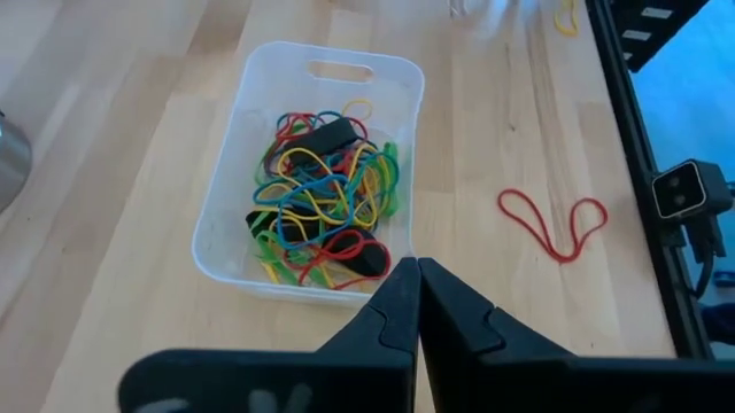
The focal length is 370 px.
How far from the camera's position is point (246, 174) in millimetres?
331

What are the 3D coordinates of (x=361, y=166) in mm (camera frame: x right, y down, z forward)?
(-8, -36, 310)

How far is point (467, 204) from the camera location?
0.344 meters

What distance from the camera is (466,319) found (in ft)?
0.226

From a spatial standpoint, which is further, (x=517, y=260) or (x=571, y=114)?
(x=571, y=114)

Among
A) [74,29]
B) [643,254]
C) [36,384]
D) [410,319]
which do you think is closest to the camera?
[410,319]

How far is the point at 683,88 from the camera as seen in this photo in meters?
1.610

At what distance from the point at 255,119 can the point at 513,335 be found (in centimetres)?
34.3

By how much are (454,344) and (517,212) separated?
0.304m

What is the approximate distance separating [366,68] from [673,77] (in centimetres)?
188.3

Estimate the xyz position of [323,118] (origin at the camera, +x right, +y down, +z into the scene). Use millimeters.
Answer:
(-47, -91, 366)

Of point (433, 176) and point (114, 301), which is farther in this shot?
point (433, 176)

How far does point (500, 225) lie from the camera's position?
1.110ft

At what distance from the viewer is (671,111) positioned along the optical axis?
153.7 cm

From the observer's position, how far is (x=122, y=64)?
0.368 m

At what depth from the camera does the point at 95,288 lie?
0.277 meters

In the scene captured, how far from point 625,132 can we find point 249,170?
39.9cm

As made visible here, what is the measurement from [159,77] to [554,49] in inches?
17.58

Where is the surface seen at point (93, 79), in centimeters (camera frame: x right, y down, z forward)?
(-26.9, -12.7, 35.7)

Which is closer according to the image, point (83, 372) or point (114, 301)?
point (83, 372)

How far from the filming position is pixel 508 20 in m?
0.464

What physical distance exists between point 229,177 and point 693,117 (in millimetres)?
1934

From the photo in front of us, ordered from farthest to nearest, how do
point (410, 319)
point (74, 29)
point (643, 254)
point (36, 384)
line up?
point (74, 29) > point (643, 254) > point (36, 384) > point (410, 319)
